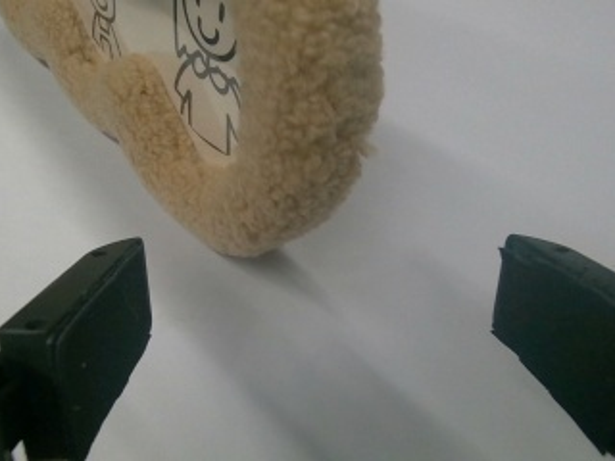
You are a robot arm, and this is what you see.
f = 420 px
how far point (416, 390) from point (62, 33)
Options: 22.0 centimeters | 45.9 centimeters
22.0 centimeters

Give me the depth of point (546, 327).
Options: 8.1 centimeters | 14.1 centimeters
8.1 centimeters

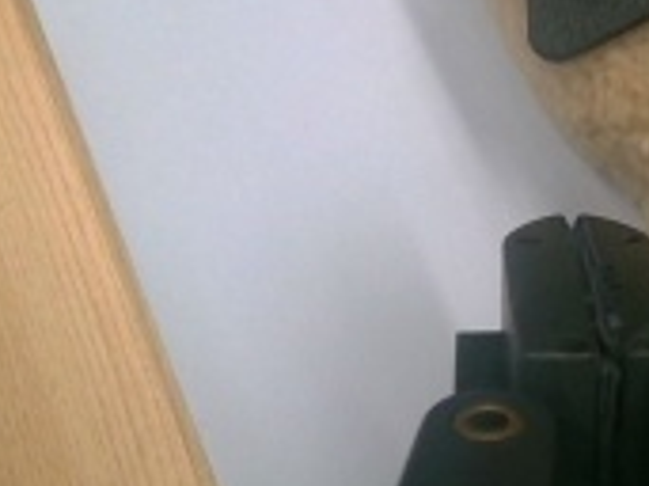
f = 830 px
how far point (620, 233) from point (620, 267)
1.4 centimeters

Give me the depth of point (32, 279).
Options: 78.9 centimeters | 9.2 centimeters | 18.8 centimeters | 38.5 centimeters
18.8 centimeters

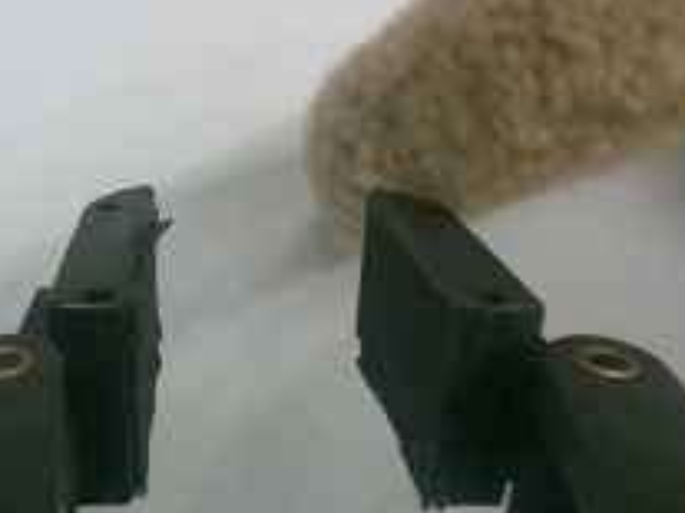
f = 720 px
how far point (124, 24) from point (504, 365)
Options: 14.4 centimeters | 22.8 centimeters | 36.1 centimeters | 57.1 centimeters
14.4 centimeters

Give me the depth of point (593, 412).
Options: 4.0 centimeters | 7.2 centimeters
7.2 centimeters

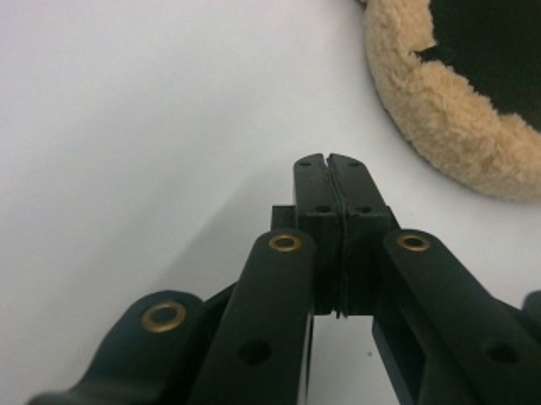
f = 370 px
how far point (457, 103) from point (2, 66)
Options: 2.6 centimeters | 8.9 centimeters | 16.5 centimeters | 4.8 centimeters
16.5 centimeters

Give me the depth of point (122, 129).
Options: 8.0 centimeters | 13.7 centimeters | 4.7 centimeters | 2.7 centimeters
13.7 centimeters

